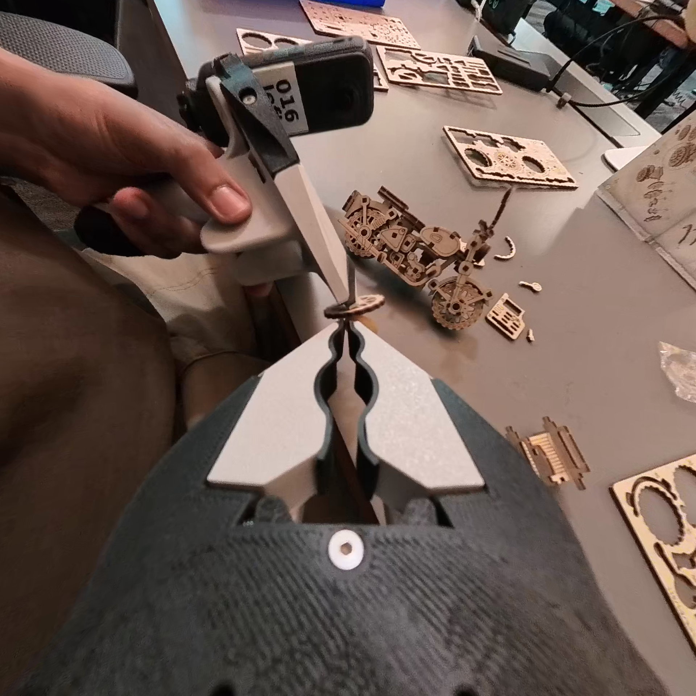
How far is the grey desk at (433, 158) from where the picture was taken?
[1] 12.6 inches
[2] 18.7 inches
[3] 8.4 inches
1
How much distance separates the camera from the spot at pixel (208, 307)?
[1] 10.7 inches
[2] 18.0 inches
1
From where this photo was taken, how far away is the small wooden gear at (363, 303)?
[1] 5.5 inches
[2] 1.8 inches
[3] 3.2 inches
1
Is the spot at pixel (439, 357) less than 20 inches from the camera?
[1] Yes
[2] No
1
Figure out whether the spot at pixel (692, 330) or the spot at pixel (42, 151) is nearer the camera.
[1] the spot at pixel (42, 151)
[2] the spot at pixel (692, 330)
1
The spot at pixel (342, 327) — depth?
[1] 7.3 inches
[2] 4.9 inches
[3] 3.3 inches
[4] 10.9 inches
2
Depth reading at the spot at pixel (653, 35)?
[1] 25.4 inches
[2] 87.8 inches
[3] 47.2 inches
3
